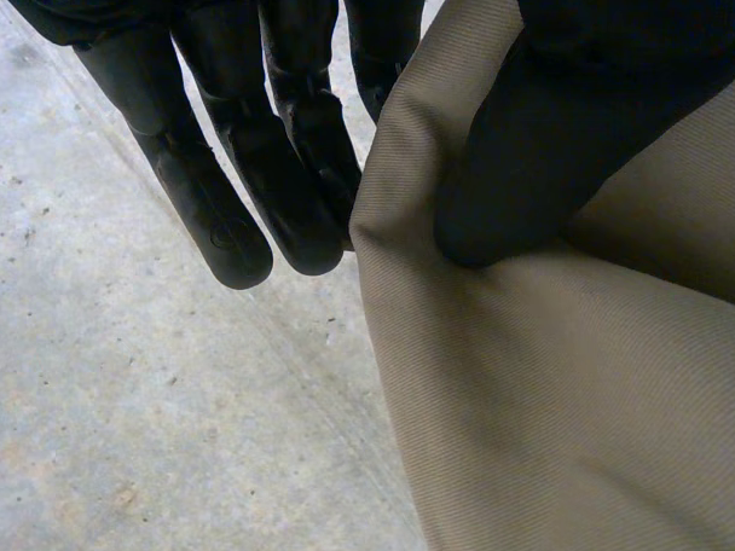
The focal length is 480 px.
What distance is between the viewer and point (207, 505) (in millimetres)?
559

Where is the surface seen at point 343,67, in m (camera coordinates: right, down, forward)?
(-0.041, -0.363, 0.825)

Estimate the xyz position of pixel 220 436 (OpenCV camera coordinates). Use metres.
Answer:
(-0.183, 0.201, 0.588)

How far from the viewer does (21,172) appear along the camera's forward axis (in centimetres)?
66.5

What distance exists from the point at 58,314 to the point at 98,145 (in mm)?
260

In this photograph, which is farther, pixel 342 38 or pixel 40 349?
pixel 342 38

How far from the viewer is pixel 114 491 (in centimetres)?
54.8

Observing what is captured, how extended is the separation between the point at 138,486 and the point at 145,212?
1.193ft

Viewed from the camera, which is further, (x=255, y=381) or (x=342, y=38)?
(x=342, y=38)

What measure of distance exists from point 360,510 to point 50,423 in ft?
1.281

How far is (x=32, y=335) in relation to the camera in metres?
0.592

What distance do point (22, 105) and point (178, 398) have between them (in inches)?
19.84

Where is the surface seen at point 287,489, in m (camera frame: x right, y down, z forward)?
(-0.099, 0.264, 0.579)

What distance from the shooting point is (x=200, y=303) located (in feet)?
2.103

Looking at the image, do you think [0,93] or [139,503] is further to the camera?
[0,93]

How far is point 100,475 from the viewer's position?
0.552 metres

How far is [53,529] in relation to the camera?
0.526 m

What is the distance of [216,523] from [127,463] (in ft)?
0.424

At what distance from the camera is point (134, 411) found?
582mm

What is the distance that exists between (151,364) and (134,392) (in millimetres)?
39

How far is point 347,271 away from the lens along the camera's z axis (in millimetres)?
691
